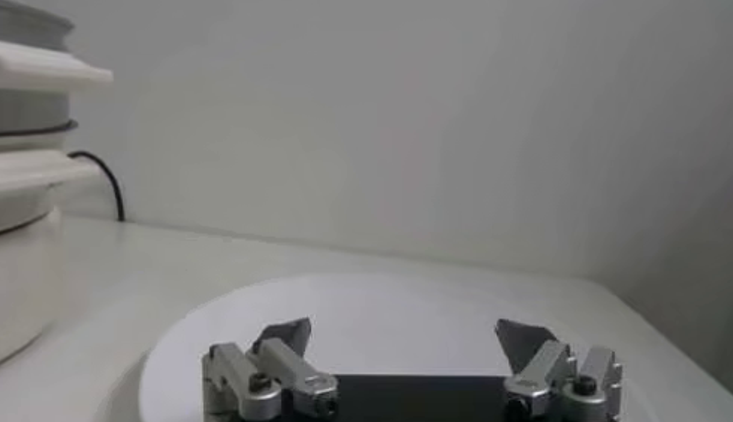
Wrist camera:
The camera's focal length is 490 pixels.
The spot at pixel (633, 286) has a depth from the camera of 65.0 centimeters.
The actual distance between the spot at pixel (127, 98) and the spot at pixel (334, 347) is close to 44.0 centimeters.
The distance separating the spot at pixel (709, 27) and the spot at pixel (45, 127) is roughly 68.6 centimeters.
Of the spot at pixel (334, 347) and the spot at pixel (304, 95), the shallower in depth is the spot at pixel (334, 347).
